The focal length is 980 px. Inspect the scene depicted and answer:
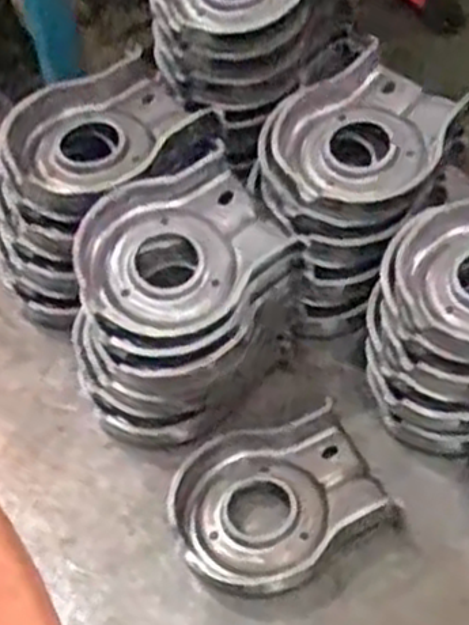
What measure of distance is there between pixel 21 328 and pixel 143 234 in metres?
0.149

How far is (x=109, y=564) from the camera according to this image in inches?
22.56

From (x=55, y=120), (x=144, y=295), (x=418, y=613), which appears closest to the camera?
(x=418, y=613)

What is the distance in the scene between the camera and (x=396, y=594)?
545 millimetres

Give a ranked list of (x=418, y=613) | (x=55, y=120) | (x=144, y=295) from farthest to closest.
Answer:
(x=55, y=120), (x=144, y=295), (x=418, y=613)

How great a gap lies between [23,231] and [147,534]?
214 millimetres

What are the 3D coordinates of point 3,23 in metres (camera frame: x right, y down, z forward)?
(-0.438, -0.542, 1.990)

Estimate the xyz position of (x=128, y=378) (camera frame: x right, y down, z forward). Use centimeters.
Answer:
(-6.2, 3.9, 58.1)

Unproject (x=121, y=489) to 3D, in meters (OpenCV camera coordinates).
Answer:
(-0.070, 0.110, 0.606)

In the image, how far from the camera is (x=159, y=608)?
55.3 cm

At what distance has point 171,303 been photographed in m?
0.591

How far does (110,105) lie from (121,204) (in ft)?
0.291

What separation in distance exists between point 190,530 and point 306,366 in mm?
149

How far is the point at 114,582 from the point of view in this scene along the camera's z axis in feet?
1.854

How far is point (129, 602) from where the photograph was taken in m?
0.557

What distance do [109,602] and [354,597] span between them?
0.141m

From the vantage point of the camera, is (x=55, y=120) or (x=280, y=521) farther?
(x=55, y=120)

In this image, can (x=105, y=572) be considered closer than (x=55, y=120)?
Yes

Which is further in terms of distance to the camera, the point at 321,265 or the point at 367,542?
the point at 321,265

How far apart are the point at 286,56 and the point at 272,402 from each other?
0.223m

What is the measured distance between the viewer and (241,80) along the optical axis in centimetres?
66.5

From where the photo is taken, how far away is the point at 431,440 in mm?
594

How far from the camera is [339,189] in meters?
0.620
